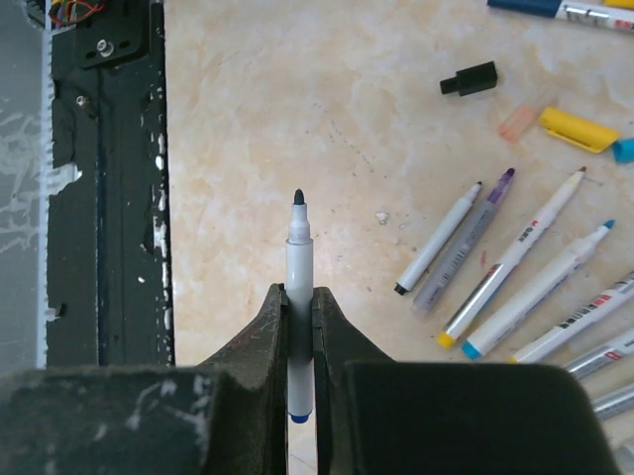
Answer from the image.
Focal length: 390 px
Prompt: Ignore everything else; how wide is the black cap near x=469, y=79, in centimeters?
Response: 1.6cm

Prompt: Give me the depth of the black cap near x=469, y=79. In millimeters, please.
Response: 241mm

